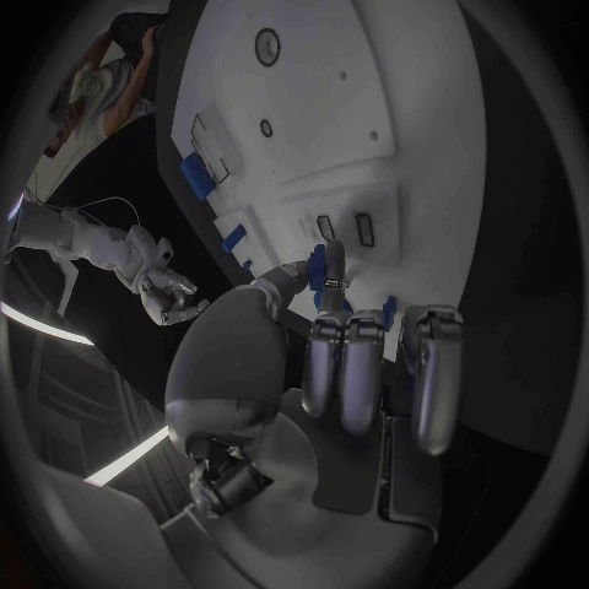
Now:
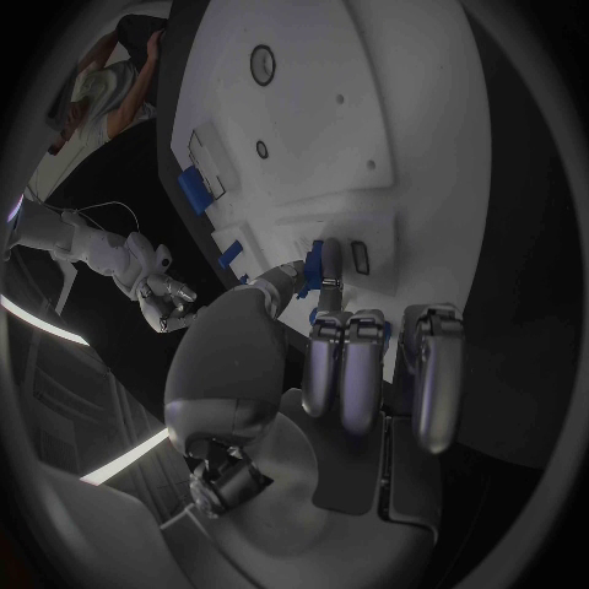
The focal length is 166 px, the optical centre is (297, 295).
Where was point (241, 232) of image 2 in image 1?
[244, 215]
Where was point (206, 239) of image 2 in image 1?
[208, 228]
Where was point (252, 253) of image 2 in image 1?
[255, 236]
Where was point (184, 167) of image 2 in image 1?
[185, 155]
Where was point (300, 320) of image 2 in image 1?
[303, 306]
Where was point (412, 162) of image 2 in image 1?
[413, 134]
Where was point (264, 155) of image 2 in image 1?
[268, 133]
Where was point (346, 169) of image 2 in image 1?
[350, 142]
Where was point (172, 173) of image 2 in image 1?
[172, 164]
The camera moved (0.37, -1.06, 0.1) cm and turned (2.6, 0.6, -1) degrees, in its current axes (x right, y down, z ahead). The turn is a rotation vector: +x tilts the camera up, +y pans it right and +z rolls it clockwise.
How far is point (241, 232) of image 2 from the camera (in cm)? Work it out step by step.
In image 1: (244, 215)
Lens distortion: too large to triangulate
Depth ≈ 21.0 cm
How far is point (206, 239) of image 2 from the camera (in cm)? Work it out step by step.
In image 1: (208, 228)
Lens distortion: too large to triangulate
Depth ≈ 42.9 cm
